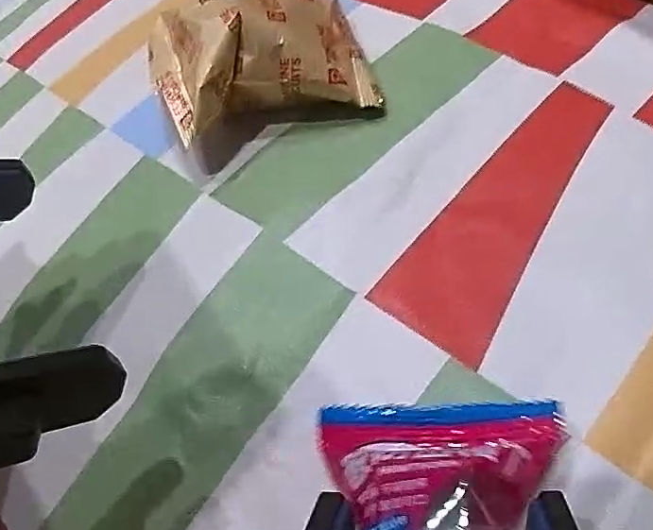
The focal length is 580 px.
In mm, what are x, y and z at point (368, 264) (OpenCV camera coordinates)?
(12, 0, 165)

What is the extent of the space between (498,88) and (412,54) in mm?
37

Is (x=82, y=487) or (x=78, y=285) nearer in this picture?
(x=82, y=487)

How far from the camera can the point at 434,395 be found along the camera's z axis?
0.141 m

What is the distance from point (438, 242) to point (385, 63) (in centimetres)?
8.4

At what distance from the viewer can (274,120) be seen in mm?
205

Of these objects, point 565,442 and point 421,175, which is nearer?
point 565,442

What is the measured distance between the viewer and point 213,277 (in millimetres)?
174

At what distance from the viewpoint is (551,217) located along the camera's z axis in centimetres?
16.2

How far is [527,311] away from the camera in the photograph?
148 mm

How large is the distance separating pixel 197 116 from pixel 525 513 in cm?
15.0

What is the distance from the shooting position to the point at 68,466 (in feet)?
0.495

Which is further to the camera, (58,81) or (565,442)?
(58,81)

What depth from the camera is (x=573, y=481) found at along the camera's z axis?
0.122 metres

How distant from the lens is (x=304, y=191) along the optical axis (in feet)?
0.604

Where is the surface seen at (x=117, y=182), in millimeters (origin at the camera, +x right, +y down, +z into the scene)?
(-78, -32, 207)

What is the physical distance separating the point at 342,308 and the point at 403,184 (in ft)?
0.148

